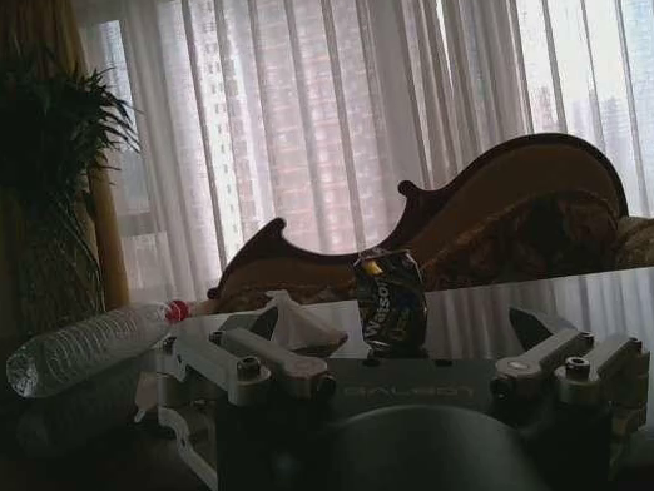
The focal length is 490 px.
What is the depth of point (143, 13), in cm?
266.1
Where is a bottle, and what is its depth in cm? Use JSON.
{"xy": [55, 360], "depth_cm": 48.0}
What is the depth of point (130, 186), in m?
2.722
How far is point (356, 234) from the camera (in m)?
2.564
